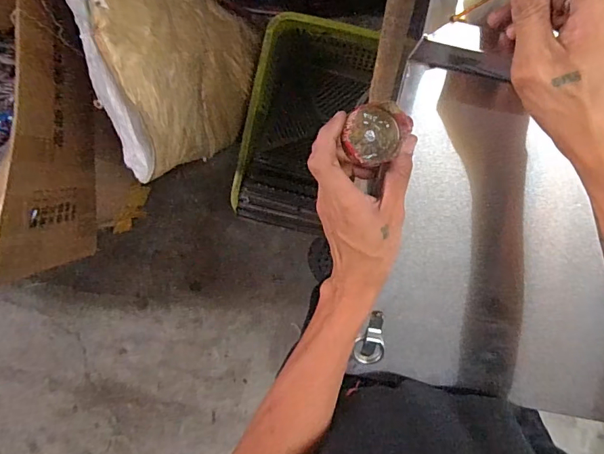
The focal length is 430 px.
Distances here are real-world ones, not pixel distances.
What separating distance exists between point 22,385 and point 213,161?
2.761ft

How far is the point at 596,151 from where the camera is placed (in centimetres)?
25.5

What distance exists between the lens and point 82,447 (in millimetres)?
1387

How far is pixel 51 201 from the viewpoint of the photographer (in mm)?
873

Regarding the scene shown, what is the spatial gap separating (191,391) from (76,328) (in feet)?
1.211

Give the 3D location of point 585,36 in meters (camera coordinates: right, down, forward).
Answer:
(0.168, -0.112, 0.228)

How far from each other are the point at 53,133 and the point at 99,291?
0.625 m

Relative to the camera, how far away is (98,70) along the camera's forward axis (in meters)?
0.676

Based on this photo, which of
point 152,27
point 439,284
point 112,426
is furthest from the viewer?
point 112,426

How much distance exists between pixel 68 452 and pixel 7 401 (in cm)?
22.4

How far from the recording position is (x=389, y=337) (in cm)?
46.2

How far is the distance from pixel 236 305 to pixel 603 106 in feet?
3.967

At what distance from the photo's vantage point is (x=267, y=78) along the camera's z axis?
1.046 metres

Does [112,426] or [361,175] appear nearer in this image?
[361,175]

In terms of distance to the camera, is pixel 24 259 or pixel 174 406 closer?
pixel 24 259

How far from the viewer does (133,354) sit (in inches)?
53.60

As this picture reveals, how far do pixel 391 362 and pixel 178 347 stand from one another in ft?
3.350

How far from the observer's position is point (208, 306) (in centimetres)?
135.8

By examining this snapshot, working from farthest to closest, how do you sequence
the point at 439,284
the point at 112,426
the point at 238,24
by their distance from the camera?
the point at 112,426 > the point at 238,24 > the point at 439,284

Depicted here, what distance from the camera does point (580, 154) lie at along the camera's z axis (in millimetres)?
262

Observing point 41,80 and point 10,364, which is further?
point 10,364

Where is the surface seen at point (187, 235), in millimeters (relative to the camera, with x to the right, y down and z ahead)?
(-322, 17, 1313)

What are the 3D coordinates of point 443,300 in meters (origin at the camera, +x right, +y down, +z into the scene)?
(0.147, 0.074, 0.438)
